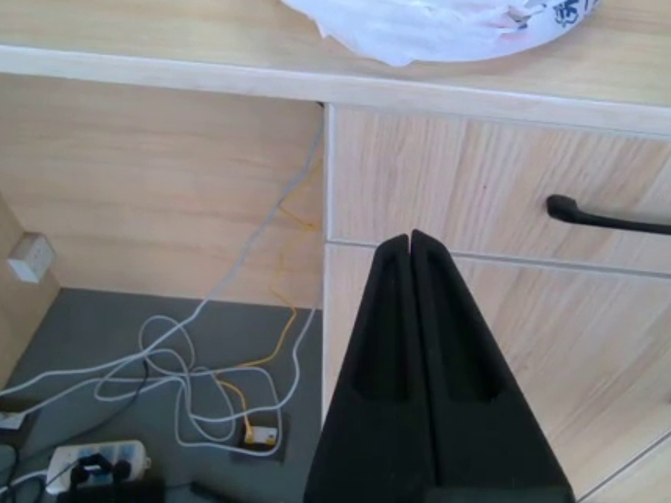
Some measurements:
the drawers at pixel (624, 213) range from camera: 13.8 inches
